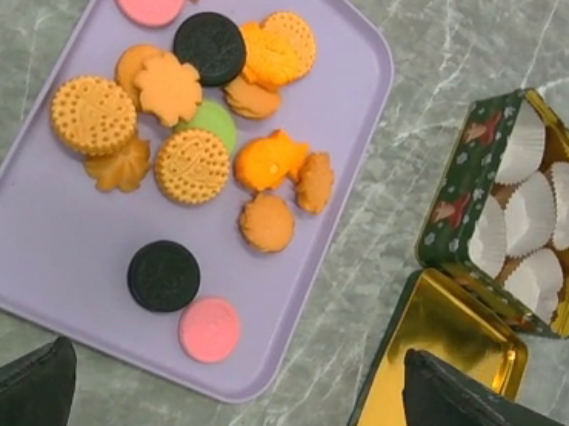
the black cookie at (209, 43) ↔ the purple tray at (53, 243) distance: 16cm
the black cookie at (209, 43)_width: 5cm
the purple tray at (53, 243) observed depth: 35cm
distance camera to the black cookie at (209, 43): 38cm
